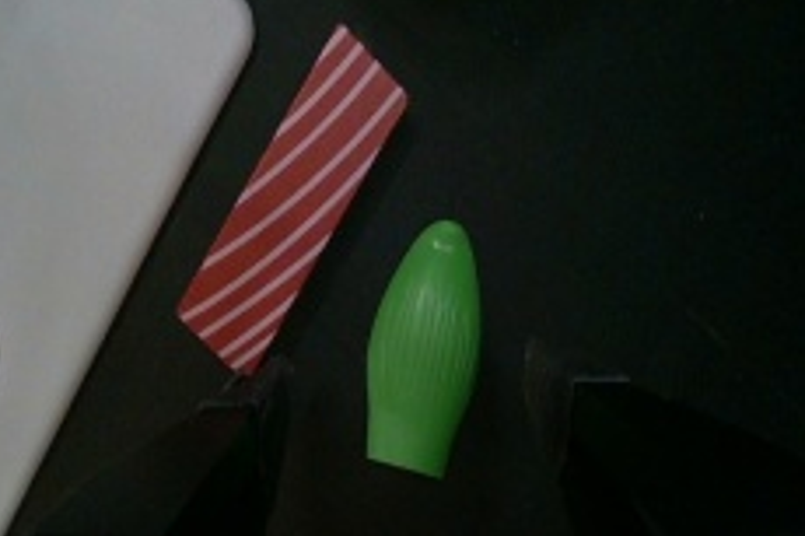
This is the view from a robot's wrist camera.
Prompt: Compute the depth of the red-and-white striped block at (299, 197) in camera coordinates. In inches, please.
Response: Looks like 6.2 inches.

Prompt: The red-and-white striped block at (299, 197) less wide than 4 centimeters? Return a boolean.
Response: True

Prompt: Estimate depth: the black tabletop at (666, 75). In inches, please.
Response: Roughly 6.6 inches from the viewpoint.

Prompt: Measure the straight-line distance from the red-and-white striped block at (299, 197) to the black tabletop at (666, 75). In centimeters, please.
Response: Around 11.6 centimeters.

